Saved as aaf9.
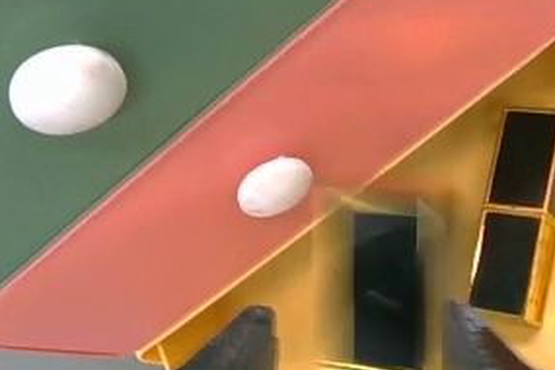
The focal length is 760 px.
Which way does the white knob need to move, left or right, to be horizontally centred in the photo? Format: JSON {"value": "right"}
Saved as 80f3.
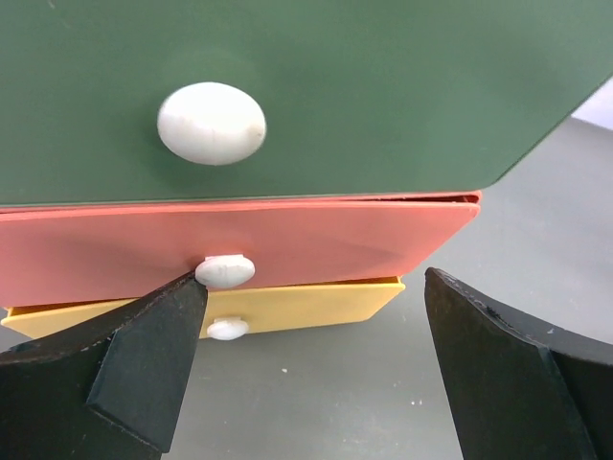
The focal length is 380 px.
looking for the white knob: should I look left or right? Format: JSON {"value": "left"}
